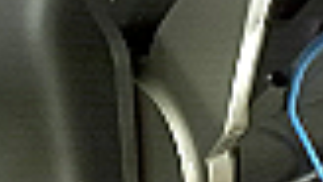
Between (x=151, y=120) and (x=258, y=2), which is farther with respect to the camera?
(x=151, y=120)

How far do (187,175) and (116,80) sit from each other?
6.7 centimetres

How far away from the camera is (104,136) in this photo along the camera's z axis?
8.76 inches

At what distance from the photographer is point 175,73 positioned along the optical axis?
0.645 feet

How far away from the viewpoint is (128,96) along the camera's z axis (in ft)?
0.688

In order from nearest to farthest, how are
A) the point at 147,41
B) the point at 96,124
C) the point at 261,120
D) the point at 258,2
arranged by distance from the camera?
the point at 258,2 < the point at 261,120 < the point at 96,124 < the point at 147,41

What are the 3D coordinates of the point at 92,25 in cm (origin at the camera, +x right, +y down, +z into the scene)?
(-3.8, -3.6, 21.1)

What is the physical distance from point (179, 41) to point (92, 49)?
5.4cm

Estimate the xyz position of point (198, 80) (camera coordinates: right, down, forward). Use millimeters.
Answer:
(20, -5, 184)

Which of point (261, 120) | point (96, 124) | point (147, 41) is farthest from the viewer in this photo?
point (147, 41)

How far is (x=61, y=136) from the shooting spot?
23.2 cm

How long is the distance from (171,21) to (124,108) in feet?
0.186

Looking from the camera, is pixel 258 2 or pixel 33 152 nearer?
pixel 258 2

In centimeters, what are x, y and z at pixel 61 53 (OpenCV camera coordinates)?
(-6.0, -2.2, 22.4)

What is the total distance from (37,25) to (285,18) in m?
0.143

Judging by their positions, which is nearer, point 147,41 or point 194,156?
point 194,156

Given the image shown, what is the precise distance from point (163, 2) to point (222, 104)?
0.488ft

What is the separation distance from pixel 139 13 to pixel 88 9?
80mm

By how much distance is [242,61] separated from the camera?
0.541 ft

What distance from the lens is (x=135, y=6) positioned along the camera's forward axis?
28.6cm

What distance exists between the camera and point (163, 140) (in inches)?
8.02

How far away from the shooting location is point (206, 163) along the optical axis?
0.621ft

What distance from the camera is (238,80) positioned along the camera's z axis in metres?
0.168
